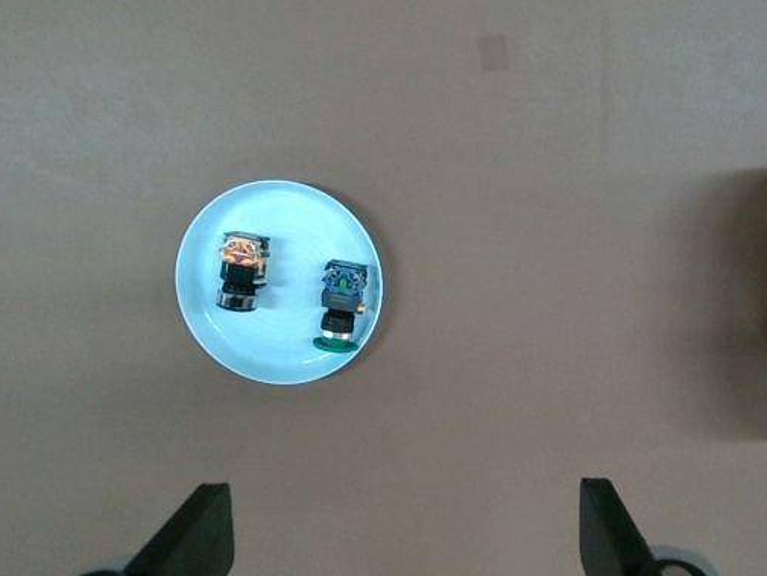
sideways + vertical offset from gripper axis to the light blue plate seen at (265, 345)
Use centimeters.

Move the gripper 15.9 centimeters left and 4.2 centimeters down.

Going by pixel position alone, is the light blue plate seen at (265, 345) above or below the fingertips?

In the image, the light blue plate seen at (265, 345) is above the fingertips.

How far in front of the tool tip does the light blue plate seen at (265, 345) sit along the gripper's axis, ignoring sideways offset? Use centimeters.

Roughly 37.8 centimeters ahead of the tips.

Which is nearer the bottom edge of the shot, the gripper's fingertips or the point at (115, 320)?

The gripper's fingertips are closer to the bottom edge than the point at (115, 320).

